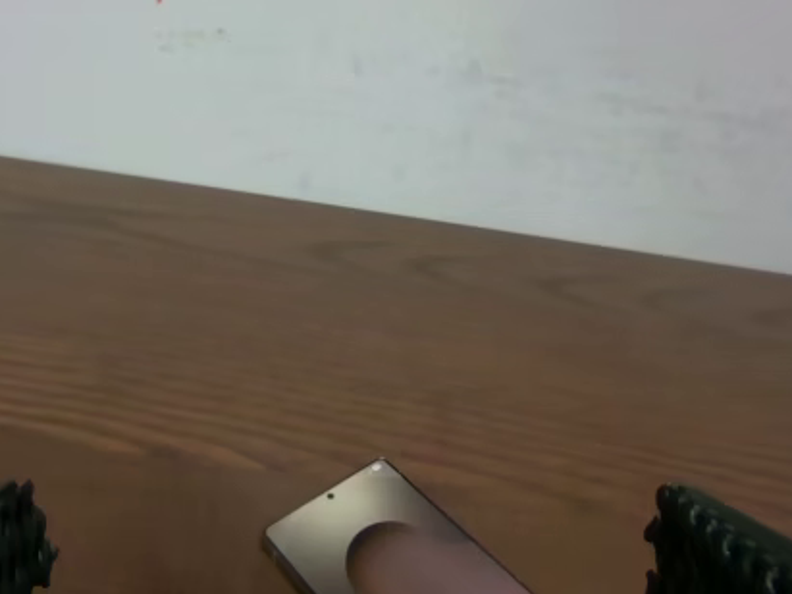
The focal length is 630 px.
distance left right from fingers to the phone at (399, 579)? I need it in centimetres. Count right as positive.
1.8
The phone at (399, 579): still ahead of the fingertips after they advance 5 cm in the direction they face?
Yes
